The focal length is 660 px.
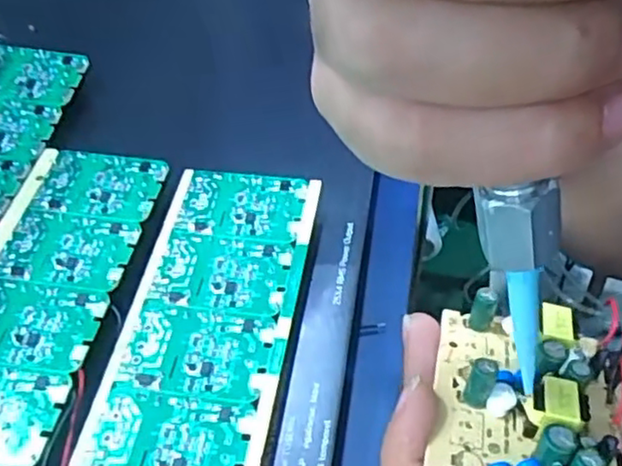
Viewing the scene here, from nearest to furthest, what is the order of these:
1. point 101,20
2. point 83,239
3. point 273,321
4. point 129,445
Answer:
point 129,445
point 273,321
point 83,239
point 101,20

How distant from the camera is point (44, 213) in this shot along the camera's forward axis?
0.281 meters

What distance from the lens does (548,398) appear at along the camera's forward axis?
0.616 ft

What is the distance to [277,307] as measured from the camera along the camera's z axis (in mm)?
247

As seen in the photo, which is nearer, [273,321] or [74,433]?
[74,433]

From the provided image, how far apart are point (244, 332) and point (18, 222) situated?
110 millimetres

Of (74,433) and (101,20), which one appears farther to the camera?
(101,20)

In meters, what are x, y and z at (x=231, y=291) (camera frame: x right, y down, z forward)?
(-0.030, 0.023, 0.252)

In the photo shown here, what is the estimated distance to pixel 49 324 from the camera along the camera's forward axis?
0.245m

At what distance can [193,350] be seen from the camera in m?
0.238

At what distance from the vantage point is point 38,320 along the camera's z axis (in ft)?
0.810

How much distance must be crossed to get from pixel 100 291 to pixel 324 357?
0.089 m

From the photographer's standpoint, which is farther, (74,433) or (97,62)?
(97,62)

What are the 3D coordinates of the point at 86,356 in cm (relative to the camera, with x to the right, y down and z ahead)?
(-7.9, 4.4, 23.9)

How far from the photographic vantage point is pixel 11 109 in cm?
32.2

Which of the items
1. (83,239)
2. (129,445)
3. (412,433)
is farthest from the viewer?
(83,239)

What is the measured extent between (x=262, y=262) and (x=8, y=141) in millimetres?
138

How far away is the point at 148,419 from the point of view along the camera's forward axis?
222 millimetres

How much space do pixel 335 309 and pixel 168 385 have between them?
0.236ft

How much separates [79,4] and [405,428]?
42.4cm

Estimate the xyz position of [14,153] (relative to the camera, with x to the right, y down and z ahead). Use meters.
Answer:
(-0.132, -0.035, 0.307)

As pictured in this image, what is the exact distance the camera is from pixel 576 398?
187mm

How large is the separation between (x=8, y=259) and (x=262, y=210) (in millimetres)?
100
